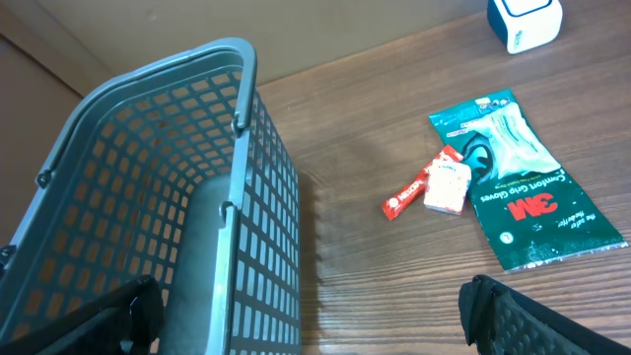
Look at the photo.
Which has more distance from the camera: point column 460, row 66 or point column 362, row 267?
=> Point column 460, row 66.
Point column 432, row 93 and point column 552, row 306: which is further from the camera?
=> Point column 432, row 93.
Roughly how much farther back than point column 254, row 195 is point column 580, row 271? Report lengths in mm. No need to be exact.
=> Roughly 54 millimeters.
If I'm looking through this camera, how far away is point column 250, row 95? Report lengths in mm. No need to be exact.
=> Roughly 355 millimeters.
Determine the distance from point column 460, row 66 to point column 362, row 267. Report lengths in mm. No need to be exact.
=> Roughly 435 millimeters.
